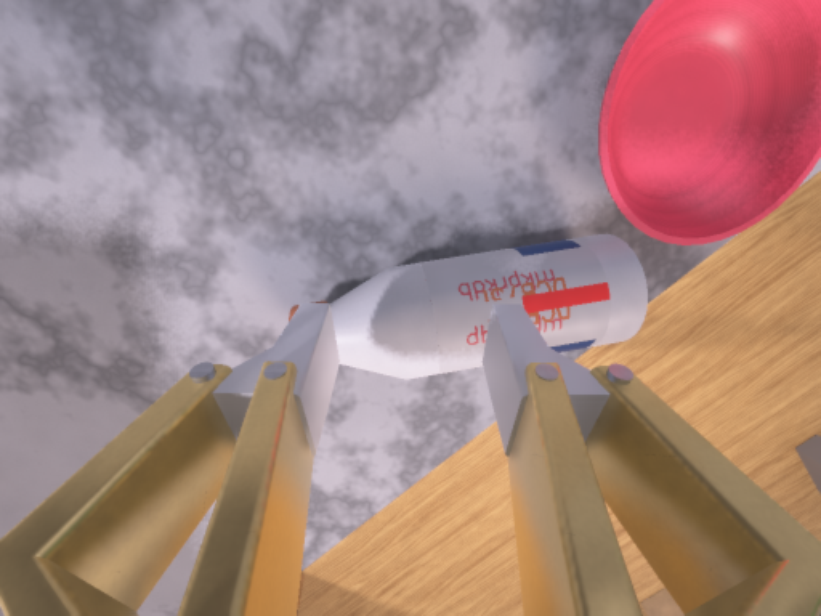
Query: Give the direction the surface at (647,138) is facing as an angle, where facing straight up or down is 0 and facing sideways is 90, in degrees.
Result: 0 degrees.
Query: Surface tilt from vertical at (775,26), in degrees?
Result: 41 degrees.
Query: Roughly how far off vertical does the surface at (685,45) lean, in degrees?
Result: 63 degrees.
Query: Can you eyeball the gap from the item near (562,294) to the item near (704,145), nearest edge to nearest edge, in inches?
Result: 0.3 inches.
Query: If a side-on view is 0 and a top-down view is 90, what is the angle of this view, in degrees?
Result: 70 degrees.
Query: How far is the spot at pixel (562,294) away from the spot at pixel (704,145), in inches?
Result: 4.4 inches.
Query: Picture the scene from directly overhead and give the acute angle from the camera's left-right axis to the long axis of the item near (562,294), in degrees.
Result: 8 degrees.
